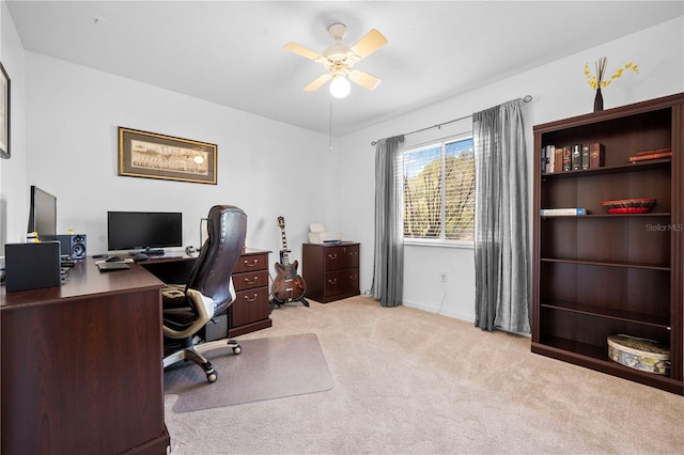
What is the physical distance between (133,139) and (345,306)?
300 centimetres

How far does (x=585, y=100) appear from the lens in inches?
97.6

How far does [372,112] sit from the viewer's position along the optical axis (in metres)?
3.83

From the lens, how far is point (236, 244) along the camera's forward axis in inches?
82.1

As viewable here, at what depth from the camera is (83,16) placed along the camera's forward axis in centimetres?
204

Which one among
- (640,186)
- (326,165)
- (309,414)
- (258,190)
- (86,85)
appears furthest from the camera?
(326,165)

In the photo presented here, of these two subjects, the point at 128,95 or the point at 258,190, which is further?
the point at 258,190

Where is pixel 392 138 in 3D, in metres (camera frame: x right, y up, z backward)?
(0.68, 1.19, -3.93)

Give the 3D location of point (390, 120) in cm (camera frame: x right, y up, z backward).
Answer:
(68, 149, -409)

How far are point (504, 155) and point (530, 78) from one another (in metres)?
0.74

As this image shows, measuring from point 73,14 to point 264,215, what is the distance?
2488mm

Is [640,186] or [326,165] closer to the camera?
[640,186]

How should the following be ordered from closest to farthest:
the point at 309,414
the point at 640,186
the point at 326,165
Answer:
the point at 309,414 < the point at 640,186 < the point at 326,165

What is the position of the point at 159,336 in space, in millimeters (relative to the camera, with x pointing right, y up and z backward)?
(-831, -499, -1339)

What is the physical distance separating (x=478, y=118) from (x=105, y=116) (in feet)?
12.1

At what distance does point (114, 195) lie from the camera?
112 inches

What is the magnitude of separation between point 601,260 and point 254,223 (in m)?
3.58

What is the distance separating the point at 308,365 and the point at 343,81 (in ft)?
7.02

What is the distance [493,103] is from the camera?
3.03m

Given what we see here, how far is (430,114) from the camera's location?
3609mm

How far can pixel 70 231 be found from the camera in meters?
2.48

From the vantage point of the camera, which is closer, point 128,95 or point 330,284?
point 128,95

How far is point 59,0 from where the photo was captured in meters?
1.88
